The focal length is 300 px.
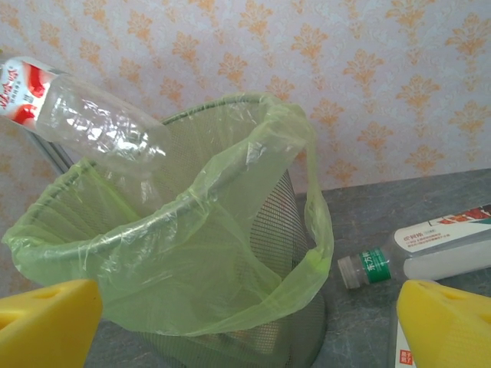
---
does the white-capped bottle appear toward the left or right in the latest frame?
left

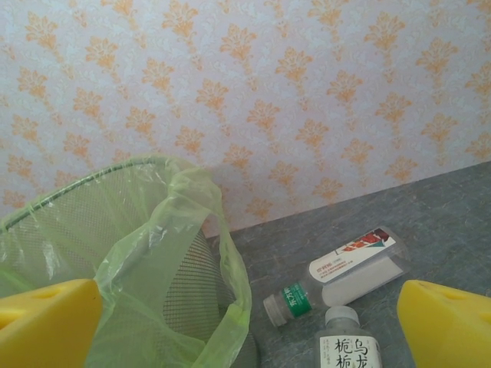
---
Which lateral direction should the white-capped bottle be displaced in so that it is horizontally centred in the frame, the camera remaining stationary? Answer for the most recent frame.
left

